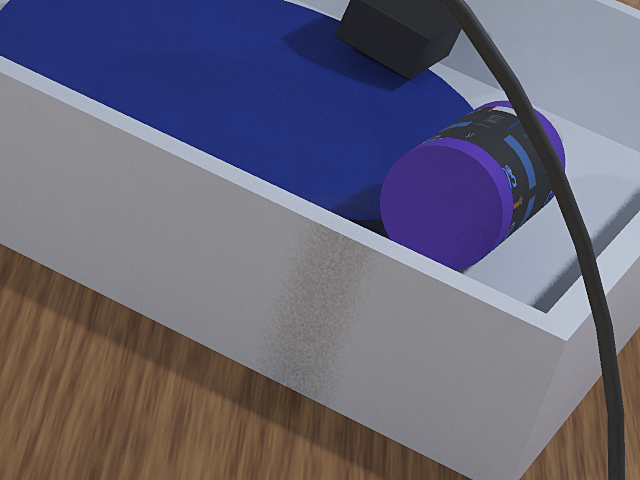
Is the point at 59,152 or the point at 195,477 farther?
the point at 59,152

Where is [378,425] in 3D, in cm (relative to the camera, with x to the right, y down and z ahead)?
(2.4, 7.6, 86.7)

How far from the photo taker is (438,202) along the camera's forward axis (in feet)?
3.051

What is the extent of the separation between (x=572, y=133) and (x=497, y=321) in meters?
0.384

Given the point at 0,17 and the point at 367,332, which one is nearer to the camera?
the point at 367,332

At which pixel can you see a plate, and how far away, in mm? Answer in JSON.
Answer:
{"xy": [241, 87], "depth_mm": 1113}

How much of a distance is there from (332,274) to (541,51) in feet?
1.276

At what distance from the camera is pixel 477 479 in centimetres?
85.6

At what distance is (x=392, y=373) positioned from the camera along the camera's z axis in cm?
85.7

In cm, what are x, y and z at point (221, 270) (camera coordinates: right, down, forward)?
(-4.0, 1.3, 87.4)

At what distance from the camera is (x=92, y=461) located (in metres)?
0.795

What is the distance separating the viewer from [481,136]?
3.098ft

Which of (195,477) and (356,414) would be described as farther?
(356,414)

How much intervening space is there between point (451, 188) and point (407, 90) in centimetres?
22.3

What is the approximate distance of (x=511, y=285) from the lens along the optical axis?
1.010 metres

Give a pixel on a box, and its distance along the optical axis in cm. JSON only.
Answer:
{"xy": [400, 32], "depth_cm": 112.7}

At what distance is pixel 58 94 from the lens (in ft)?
2.901

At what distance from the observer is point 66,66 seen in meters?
1.064

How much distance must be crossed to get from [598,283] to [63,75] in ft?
1.420
